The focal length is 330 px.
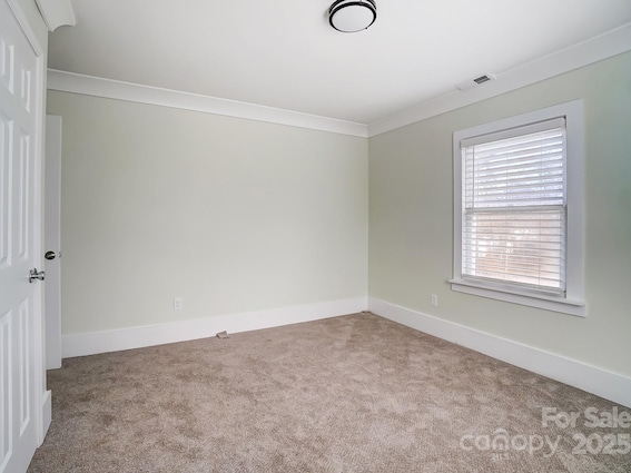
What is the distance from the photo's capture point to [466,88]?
3.21 meters

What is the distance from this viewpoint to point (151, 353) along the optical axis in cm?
296

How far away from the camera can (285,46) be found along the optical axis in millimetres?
2414

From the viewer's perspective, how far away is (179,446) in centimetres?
175

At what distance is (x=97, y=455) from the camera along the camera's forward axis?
1.66 meters

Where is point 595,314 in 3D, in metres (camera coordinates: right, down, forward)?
(2.01, 0.56, 2.46)

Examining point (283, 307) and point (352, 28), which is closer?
point (352, 28)

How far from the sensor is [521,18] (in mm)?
2163

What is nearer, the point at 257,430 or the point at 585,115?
the point at 257,430

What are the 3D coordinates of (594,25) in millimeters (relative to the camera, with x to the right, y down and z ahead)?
(1837, -1395, 2255)

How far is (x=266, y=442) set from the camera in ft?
5.94

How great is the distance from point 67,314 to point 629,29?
4811 millimetres

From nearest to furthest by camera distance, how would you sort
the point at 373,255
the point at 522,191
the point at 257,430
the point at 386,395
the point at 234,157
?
the point at 257,430, the point at 386,395, the point at 522,191, the point at 234,157, the point at 373,255

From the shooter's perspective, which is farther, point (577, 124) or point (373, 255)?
point (373, 255)

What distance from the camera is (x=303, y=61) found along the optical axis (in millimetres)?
2658

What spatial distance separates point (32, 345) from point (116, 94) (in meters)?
2.34

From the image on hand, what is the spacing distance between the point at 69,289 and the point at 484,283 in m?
3.81

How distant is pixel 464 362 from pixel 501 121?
214 cm

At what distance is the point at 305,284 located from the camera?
4080 millimetres

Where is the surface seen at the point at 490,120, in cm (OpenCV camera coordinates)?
(159, -106, 308)

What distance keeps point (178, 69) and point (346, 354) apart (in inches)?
115

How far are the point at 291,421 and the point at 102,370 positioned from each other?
169 centimetres

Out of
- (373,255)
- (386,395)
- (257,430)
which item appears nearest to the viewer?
(257,430)
